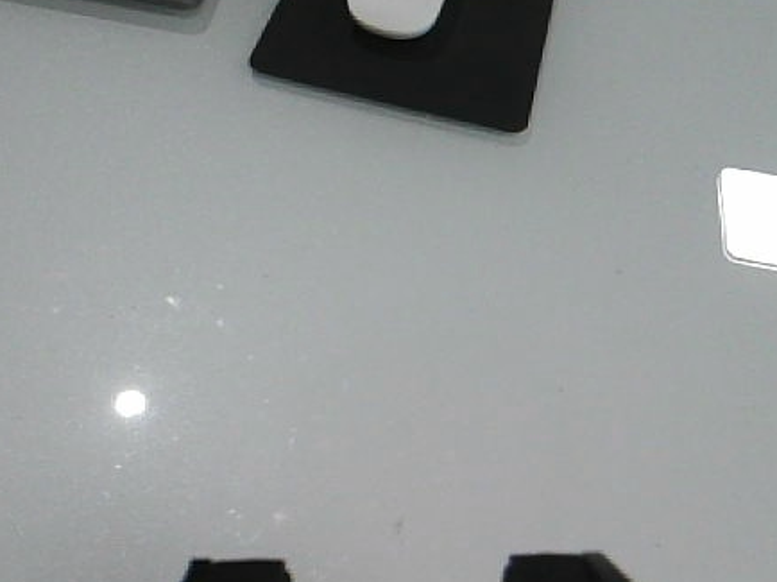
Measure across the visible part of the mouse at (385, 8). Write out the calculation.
Real span ~ 5.5 cm
Edges: (348, 8), (441, 8)
Span in the image = 441 - 348 = 93 px
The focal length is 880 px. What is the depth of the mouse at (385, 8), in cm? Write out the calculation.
Distance = focal length * real span / span in the image = 880 * 5.5 / 93 = 52.0 cm
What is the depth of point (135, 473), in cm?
35.8
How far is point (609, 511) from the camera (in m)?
0.372
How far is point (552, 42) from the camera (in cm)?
55.4
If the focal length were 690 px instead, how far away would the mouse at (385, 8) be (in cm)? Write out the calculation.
Distance = focal length * real span / span in the image = 690 * 5.5 / 93 = 40.8 cm
